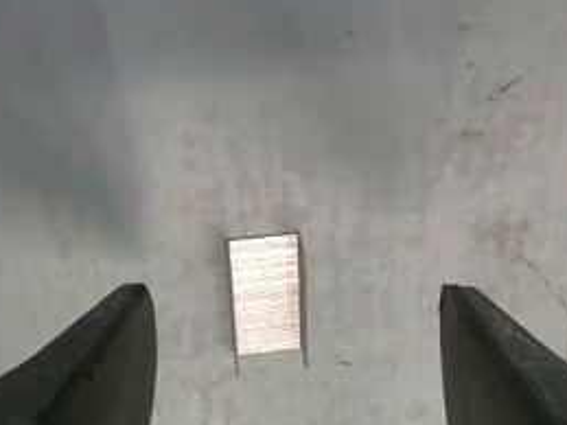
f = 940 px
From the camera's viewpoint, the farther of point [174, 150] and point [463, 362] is point [174, 150].
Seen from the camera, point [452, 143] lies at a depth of 15.4cm.
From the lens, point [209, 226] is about 15.7cm away.
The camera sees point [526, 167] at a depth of 15.9cm.
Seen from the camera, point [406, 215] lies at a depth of 16.1cm.
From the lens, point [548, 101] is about 15.2cm away.
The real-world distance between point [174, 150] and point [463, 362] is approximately 5.6cm.
